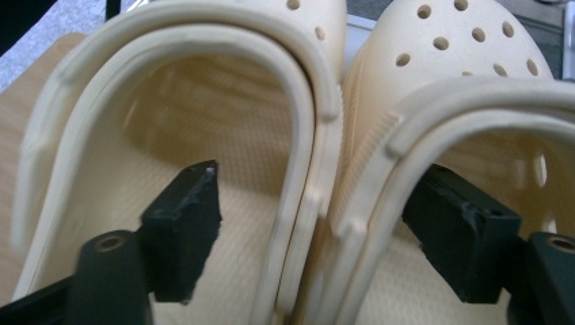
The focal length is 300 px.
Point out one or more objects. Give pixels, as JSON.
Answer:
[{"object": "cream clogs", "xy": [319, 136]}]

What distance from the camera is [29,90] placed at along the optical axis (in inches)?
15.01

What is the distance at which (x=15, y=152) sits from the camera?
1.135 feet

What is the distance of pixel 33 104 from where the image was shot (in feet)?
1.224
